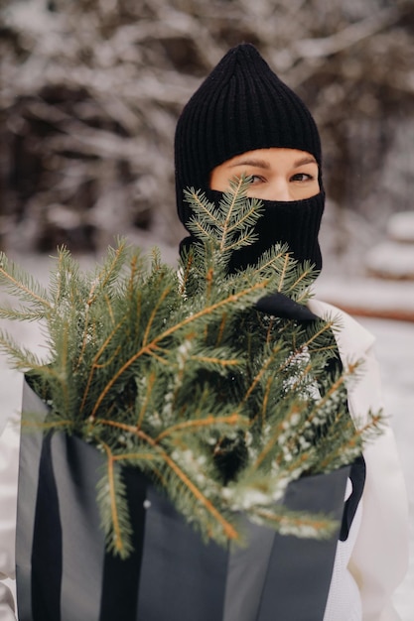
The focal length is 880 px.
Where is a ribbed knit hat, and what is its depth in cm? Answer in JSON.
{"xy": [238, 119], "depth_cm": 115.8}
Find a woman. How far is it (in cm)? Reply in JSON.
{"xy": [294, 214], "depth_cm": 112.1}
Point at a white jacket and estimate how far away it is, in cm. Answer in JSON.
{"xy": [379, 481], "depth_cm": 101.0}
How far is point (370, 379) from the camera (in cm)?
103.5
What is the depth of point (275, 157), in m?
1.143
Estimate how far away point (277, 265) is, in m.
0.871
